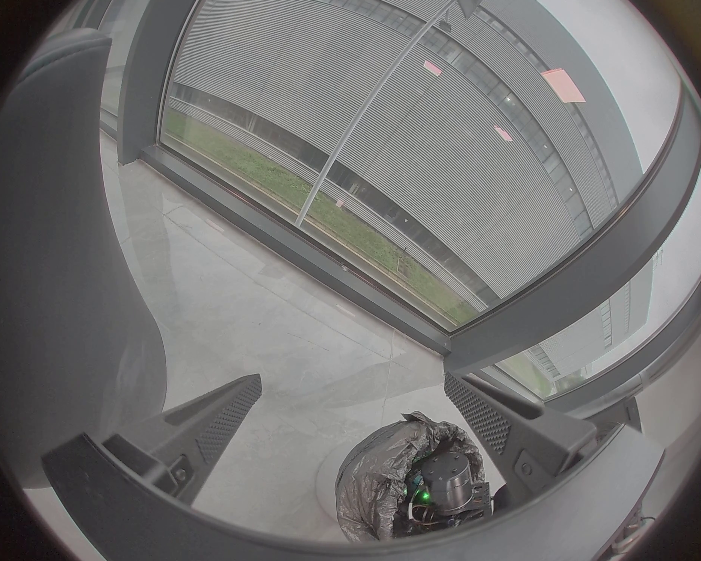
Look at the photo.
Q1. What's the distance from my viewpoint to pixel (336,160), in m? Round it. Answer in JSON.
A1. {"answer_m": 0.44}

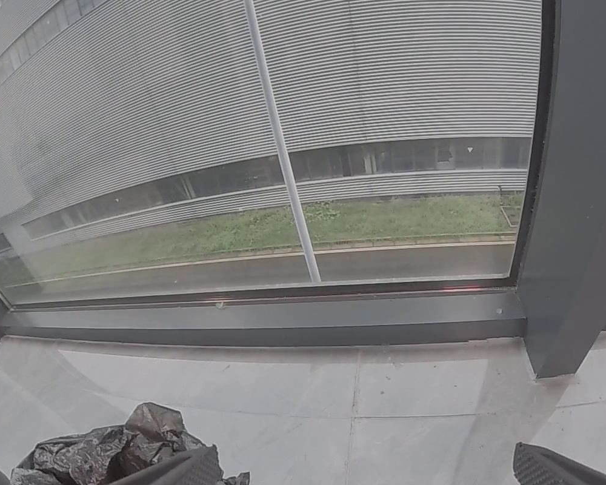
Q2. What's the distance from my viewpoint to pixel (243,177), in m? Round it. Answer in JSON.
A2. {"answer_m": 0.46}

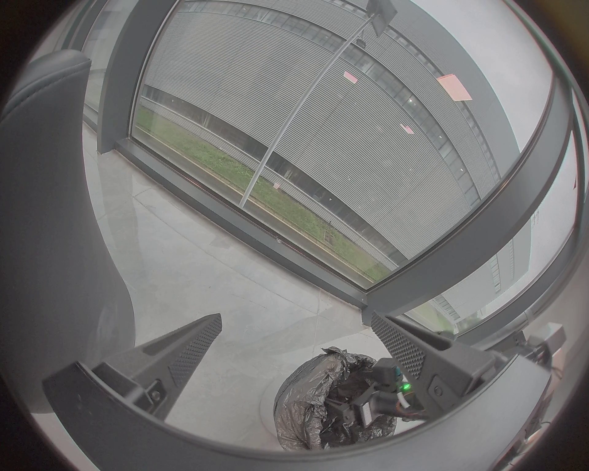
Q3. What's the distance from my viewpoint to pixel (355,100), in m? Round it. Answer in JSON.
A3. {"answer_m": 0.33}

